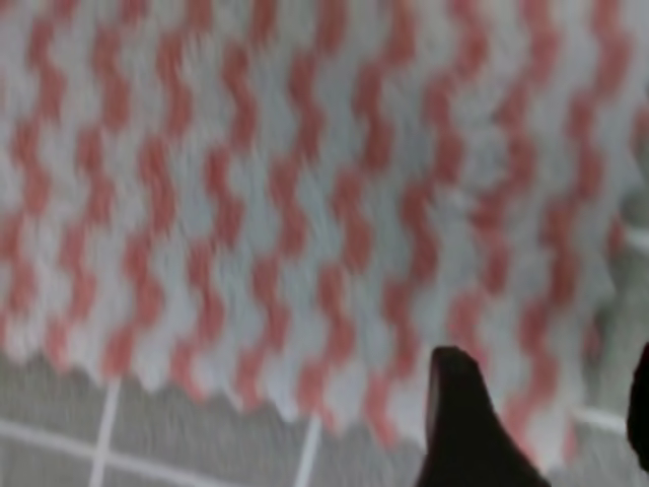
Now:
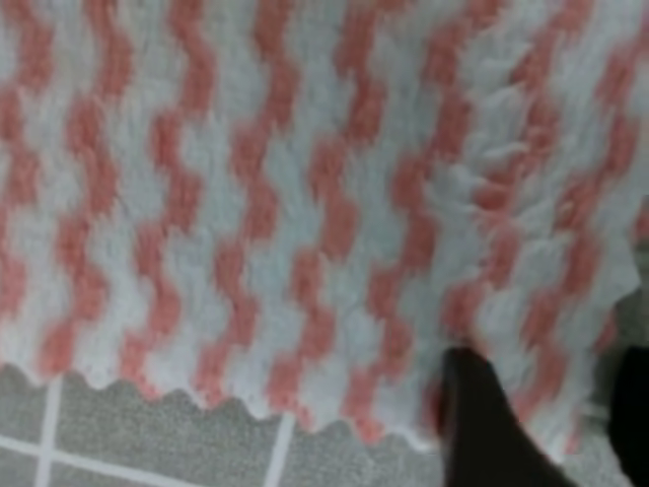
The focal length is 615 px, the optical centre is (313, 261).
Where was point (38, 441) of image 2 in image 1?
[94, 445]
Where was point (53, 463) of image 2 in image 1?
[106, 466]
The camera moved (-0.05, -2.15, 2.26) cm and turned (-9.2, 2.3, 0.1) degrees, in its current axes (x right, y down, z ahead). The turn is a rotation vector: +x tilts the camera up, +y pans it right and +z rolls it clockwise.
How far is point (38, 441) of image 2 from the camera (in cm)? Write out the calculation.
In image 1: (94, 445)
Lens distortion: small
Corrected for the turn = (94, 445) rotated by (9.2, -2.3, -0.1) degrees = (74, 344)
Shift in y = 344 - 441 = -97 px
Pixels from centre = 344 - 261 = 83 px
Depth = (focal length * move down - pixels from centre * move ahead) / shift = (615 * (-2.15) - 83 * 2.26) / (-97) = (-1322.25 - 187.58) / (-97) = -1509.83 / (-97) = 15.6 cm
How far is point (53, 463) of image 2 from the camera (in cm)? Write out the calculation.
In image 1: (106, 466)
Lens distortion: small
Corrected for the turn = (106, 466) rotated by (9.2, -2.3, -0.1) degrees = (87, 363)
Shift in y = 363 - 463 = -100 px
Pixels from centre = 363 - 261 = 102 px
Depth = (focal length * move down - pixels from centre * move ahead) / shift = (615 * (-2.15) - 102 * 2.26) / (-100) = (-1322.25 - 230.52) / (-100) = -1552.77 / (-100) = 15.5 cm
